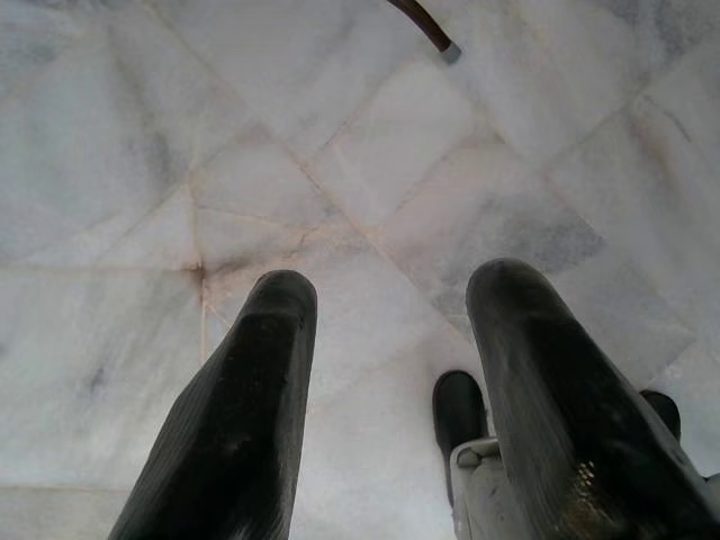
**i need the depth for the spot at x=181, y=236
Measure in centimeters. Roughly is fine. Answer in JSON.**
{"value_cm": 69}

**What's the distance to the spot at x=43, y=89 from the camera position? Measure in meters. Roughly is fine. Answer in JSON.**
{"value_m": 0.75}

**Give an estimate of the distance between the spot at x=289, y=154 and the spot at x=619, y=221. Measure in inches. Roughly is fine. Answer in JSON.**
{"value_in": 20}

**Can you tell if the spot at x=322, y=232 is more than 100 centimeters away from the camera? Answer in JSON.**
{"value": false}

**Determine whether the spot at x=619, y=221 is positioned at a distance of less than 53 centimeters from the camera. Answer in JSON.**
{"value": false}

